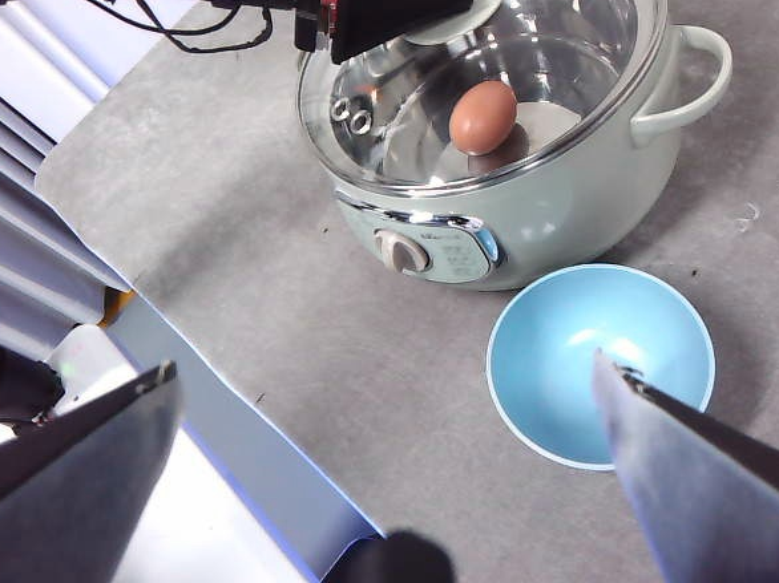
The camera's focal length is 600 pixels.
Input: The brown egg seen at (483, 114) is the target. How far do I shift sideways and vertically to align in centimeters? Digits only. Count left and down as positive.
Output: (-6.3, -1.7)
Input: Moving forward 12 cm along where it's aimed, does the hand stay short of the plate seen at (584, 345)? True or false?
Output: True.
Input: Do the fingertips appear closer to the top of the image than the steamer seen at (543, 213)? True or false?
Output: False.
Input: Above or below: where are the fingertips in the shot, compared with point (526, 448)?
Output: Above.
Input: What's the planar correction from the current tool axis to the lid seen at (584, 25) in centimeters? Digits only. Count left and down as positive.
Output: (-13.6, -7.5)
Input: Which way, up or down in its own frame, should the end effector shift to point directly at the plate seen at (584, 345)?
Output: down
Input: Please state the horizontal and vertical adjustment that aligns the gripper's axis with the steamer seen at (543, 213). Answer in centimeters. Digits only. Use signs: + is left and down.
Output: (-8.6, 2.6)
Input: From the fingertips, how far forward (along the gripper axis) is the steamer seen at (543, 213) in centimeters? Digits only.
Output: 21.6
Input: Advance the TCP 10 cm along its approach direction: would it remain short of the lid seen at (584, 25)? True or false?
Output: True.
